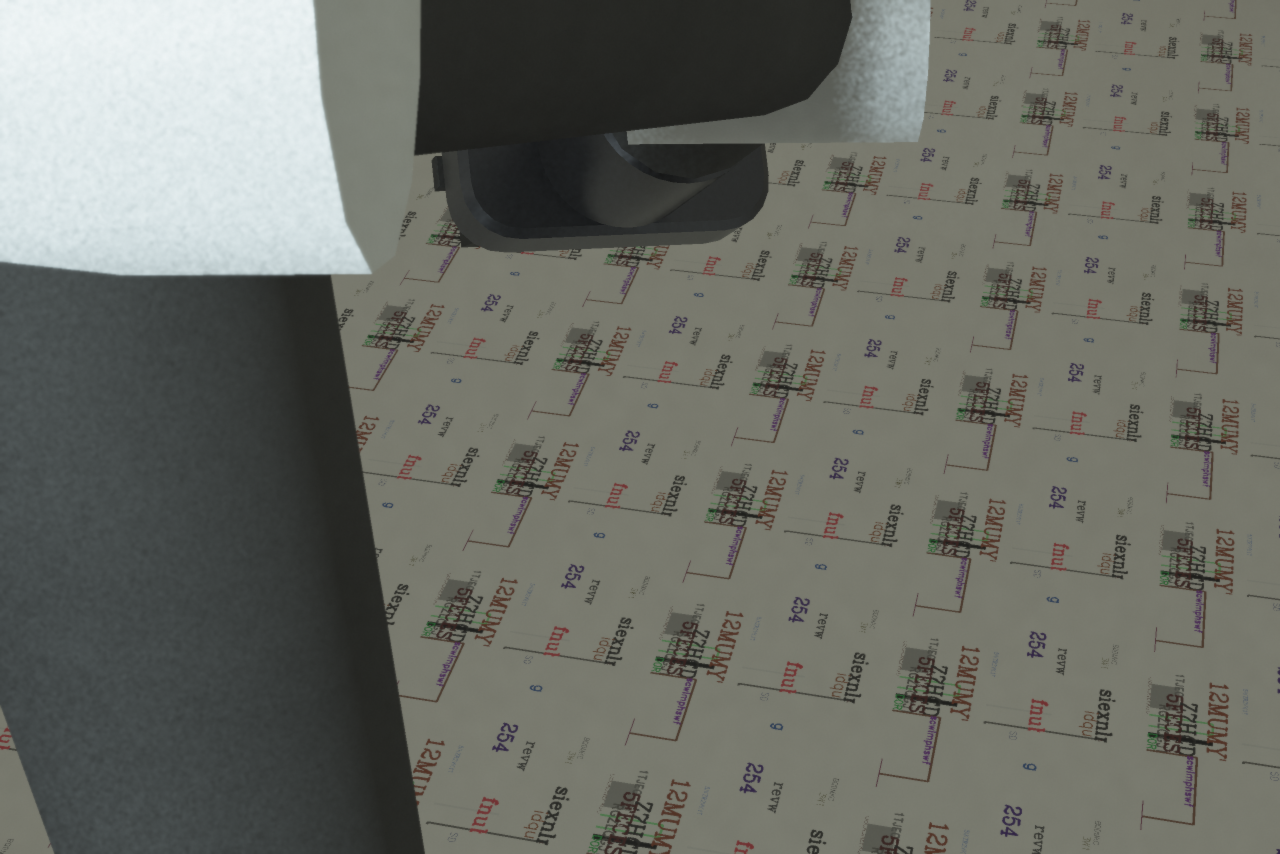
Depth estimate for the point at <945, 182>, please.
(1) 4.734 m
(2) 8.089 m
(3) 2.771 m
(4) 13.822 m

3

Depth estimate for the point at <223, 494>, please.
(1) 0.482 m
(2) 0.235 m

2

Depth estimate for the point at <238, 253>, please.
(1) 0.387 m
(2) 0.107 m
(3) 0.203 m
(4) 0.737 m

3

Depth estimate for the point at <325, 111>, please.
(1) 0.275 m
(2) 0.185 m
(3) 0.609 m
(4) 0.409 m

2

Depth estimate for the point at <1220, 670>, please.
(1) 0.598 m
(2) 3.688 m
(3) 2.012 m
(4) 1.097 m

3

